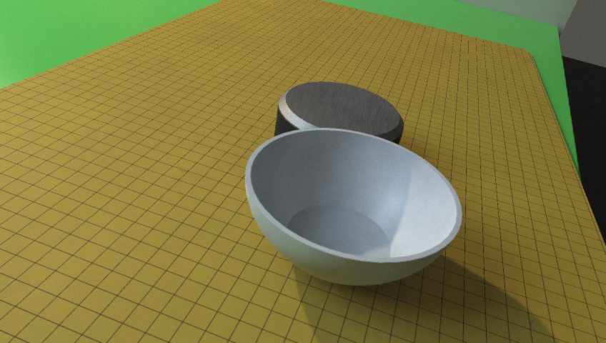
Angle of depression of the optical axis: 34 deg
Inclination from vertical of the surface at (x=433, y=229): 30 deg
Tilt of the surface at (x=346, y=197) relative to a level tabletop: 44 deg
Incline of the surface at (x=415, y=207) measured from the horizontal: 57 deg
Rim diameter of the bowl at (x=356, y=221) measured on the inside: 9.7 centimetres
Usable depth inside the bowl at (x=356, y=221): 3.6 centimetres
